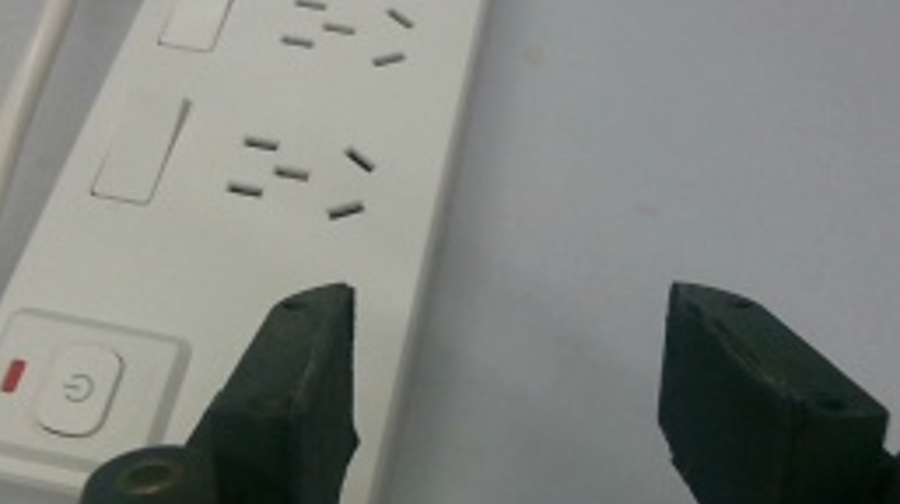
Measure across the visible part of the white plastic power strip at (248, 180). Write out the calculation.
Physical size ≈ 8.5 cm
Edge pixels: (77, 144), (437, 221)
Apparent size = √((437 - 77)² + (221 - 144)²) = 368 px
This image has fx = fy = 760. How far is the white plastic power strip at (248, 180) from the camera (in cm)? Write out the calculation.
Distance from the camera = focal length × physical size / apparent size = 760 × 8.5 / 368 = 17.6 cm
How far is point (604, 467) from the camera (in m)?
0.174
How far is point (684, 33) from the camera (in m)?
0.229
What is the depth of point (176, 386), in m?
0.152
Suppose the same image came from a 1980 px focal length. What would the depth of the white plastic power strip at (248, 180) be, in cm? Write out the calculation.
Distance from the camera = focal length × physical size / apparent size = 1980 × 8.5 / 368 = 45.7 cm
